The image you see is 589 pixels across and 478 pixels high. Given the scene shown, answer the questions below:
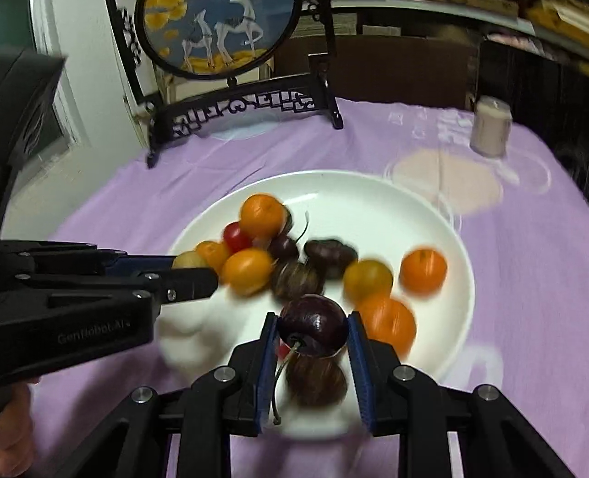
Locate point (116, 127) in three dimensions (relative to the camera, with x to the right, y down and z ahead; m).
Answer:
(-0.915, -0.570, 1.145)

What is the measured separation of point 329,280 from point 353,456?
13.9cm

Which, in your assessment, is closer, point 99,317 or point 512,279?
point 99,317

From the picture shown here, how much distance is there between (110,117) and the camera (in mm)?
1095

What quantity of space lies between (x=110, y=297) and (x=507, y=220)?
34.7cm

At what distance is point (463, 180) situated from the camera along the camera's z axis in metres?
0.315

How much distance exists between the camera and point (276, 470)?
0.435ft

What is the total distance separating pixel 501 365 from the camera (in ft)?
0.489

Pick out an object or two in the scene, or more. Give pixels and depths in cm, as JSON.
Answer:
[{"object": "cherry", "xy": [313, 326], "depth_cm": 11.1}]

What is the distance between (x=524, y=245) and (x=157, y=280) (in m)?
0.316

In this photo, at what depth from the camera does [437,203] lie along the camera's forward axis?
29.0 centimetres

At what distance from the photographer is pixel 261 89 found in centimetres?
49.1

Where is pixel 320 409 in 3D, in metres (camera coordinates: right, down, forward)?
(0.013, 0.099, 0.143)

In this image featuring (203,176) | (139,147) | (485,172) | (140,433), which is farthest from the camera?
(139,147)

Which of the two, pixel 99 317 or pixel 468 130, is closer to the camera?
pixel 99 317

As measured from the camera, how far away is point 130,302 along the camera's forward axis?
81 millimetres

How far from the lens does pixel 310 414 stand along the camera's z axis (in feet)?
0.467

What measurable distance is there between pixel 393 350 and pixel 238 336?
5.68 inches
